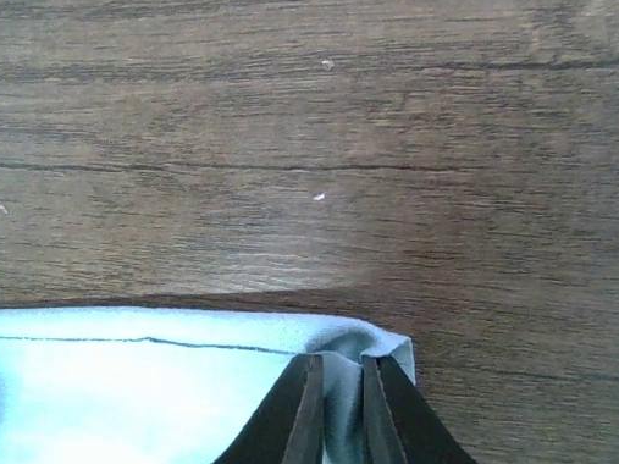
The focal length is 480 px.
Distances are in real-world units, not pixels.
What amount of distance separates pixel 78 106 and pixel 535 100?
103 millimetres

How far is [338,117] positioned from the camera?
0.326 ft

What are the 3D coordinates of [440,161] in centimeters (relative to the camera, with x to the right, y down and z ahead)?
(2.7, -1.4, 9.5)

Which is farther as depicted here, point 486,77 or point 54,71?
point 54,71

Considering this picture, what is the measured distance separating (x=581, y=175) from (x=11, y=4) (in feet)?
0.445

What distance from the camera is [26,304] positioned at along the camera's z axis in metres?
0.127

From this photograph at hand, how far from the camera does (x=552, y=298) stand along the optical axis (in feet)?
0.304

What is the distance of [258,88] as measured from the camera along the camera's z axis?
0.103m

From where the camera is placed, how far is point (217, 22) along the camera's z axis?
103 mm

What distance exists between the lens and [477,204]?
0.309 feet

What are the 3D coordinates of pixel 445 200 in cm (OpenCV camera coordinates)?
(2.8, -0.6, 9.6)

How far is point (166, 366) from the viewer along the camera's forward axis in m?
0.115

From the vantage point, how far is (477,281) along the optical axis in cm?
9.6

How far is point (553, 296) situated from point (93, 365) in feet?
0.350

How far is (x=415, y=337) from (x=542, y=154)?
45 millimetres

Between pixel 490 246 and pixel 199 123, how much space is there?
6.8 centimetres

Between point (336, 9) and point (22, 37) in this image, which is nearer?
point (336, 9)

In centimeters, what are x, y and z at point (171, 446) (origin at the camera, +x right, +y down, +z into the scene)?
(-3.3, 5.1, 11.6)

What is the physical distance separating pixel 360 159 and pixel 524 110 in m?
0.034

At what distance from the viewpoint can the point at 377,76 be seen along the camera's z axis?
0.096 metres

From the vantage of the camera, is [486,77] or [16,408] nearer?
[486,77]
